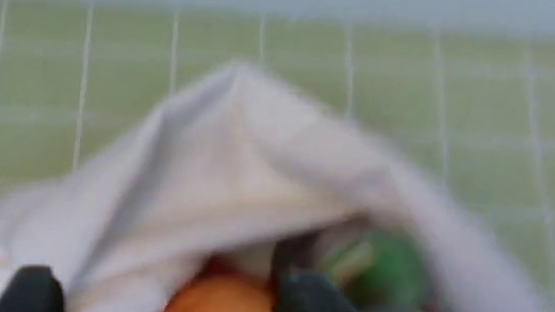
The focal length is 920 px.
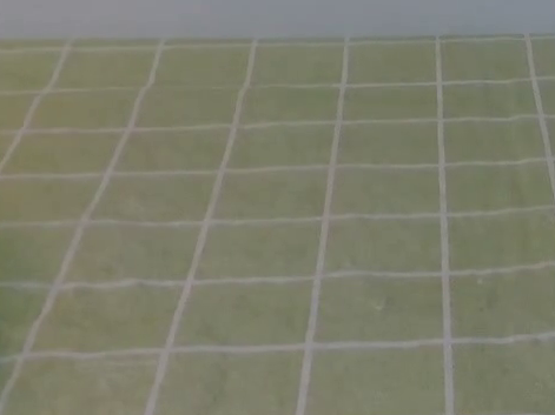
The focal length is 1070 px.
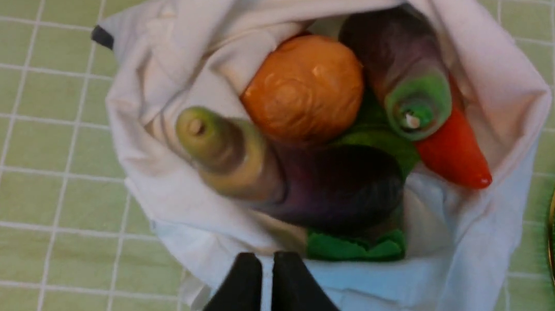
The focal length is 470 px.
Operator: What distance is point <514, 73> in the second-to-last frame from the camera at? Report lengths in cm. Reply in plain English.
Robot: About 55.7 centimeters from the camera.
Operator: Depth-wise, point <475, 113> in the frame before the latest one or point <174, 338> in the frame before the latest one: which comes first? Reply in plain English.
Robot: Point <174, 338> in the frame before the latest one is nearer.
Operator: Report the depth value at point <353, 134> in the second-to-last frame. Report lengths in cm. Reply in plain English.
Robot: Depth: 51.4 centimeters.
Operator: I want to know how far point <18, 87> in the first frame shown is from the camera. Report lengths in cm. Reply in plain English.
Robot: Looks like 49.5 centimeters.
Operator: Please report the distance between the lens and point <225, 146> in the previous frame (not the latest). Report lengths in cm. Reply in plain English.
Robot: I'd say 51.2 centimeters.
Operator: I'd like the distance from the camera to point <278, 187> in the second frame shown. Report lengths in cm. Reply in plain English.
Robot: Approximately 47.6 centimeters.
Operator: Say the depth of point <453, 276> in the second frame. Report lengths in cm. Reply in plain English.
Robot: Roughly 40.8 centimeters.
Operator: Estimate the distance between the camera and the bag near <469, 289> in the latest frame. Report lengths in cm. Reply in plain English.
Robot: The bag near <469, 289> in the latest frame sits about 22.6 centimeters away.
